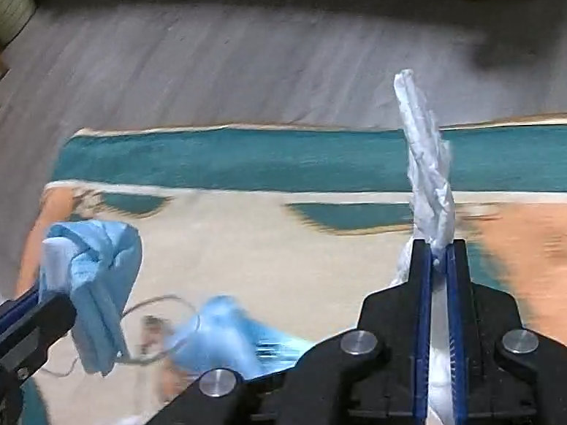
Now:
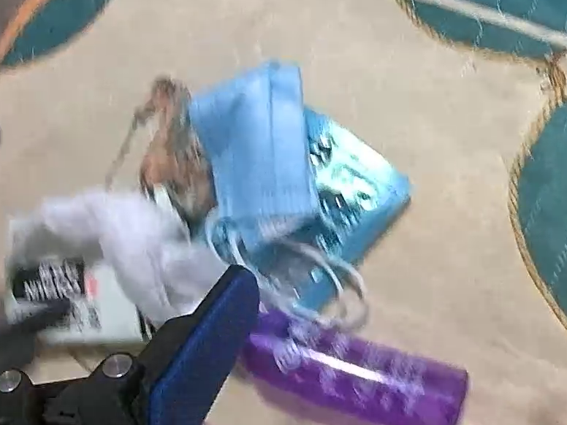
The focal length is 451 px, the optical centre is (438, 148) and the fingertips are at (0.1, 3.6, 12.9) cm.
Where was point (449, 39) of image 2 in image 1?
[334, 230]
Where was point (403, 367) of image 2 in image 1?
out of view
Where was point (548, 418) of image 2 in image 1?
out of view
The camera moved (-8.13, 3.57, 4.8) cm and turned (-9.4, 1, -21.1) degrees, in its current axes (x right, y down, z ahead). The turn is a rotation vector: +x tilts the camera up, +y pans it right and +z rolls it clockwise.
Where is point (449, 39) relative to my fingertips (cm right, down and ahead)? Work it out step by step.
In image 1: (334, 230)
Lens distortion: small
Without the rotation = (334, 230) rotated by (9.4, -1, 21.1) degrees = (318, 113)
Parallax in x = 318 - 449 = -131 px
Pixels from centre = 318 - 438 = -120 px
Depth = (focal length · move right - pixels from centre · move ahead) / parallax = (451 · (-8.13) - (-120) · 4.8) / (-131) = (-3666.63 - (-576)) / (-131) = -3090.63 / (-131) = 23.6 cm
Right of the camera = (x - centre x) · depth / focal length = (449 - 438) · 23.6 / 451 = 0.6 cm
Down from the camera = (y - centre y) · depth / focal length = (39 - 148) · 23.6 / 451 = -5.7 cm
Offset = (right, down, depth) - fingertips = (0.6, -5.7, 23.6) - (0.1, 3.6, 12.9) = (0.5, -9.3, 10.7) cm
Between the fingers? no
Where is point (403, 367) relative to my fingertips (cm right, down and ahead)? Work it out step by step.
In image 1: out of view, so can't triangulate
Estimated depth ≈ 14.9 cm
Right of the camera ≈ -1.3 cm
Down from the camera ≈ 7.9 cm
Offset = (right, down, depth) - fingertips = (-1.3, 7.9, 14.9) - (0.1, 3.6, 12.9) = (-1.4, 4.3, 2.0) cm
Between the fingers? no
